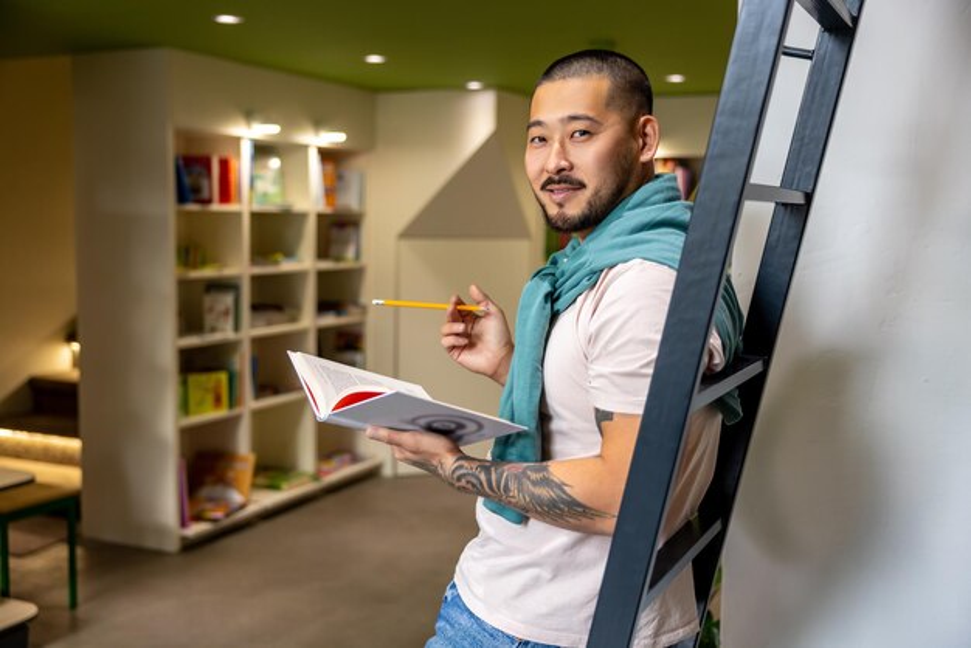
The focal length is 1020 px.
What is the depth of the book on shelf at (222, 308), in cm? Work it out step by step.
Edge pixels: (220, 283), (220, 333)
Physical size ≈ 26.2 cm
Size in the image = 333 − 283 = 50 px
Depth = focal length × physical size ÷ size in the image = 1020 × 26.2 ÷ 50 = 534.5 cm
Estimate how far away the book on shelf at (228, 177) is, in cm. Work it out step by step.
Edge pixels: (227, 155), (228, 204)
Physical size ≈ 24.8 cm
Size in the image = √((228 − 227)² + (204 − 155)²) = 49 px
Depth = focal length × physical size ÷ size in the image = 1020 × 24.8 ÷ 49 = 516.2 cm
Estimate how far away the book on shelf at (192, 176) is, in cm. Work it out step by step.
Edge pixels: (194, 154), (194, 203)
Physical size ≈ 24.5 cm
Size in the image = 203 − 154 = 49 px
Depth = focal length × physical size ÷ size in the image = 1020 × 24.5 ÷ 49 = 510.0 cm
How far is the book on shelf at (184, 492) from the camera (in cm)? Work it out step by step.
Edge pixels: (181, 458), (186, 527)
Physical size ≈ 34.6 cm
Size in the image = √((186 − 181)² + (527 − 458)²) = 69 px
Depth = focal length × physical size ÷ size in the image = 1020 × 34.6 ÷ 69 = 511.5 cm
